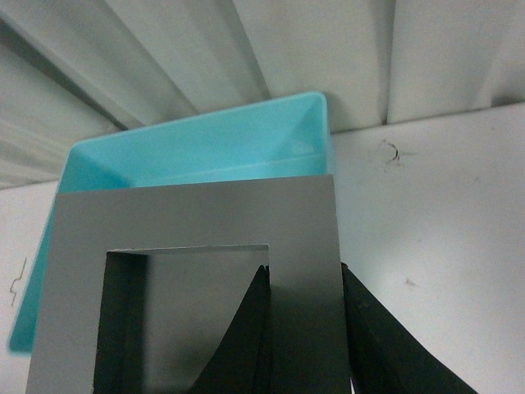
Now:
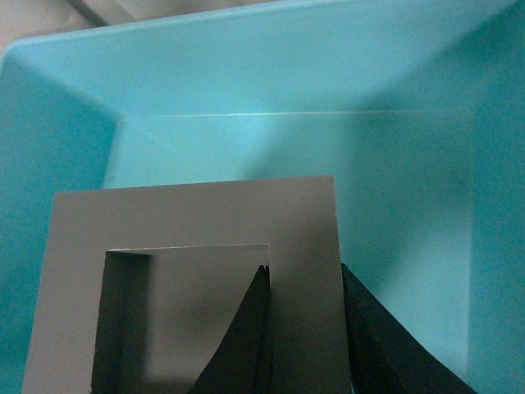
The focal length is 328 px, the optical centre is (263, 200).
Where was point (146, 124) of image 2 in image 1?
[148, 186]
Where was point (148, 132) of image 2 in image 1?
hidden
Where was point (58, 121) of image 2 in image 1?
[94, 186]
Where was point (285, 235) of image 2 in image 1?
moved
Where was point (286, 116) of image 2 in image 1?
[234, 171]
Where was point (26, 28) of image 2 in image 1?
[83, 134]
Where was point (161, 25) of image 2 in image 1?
[158, 128]
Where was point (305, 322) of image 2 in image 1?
moved
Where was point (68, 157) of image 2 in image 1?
hidden
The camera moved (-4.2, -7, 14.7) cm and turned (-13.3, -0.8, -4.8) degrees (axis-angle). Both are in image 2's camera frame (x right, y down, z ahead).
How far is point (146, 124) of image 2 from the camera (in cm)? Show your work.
Match in image 1: (148, 186)
Lens distortion: small
With the camera's turn undone = (148, 186) rotated by (13.3, 0.8, 4.8) degrees = (153, 98)
Disparity in y = 98 - 124 = -26 px
Pixels from centre = 98 - 200 = -102 px
Depth = (focal length * move down - pixels from centre * move ahead) / disparity = (328 * (-7) - (-102) * 14.7) / (-26) = (-2296 - (-1499.4)) / (-26) = -796.6 / (-26) = 30.6 cm
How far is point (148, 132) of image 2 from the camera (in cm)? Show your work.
Match in image 1: hidden, so can't triangulate
Depth ≈ 30.0 cm
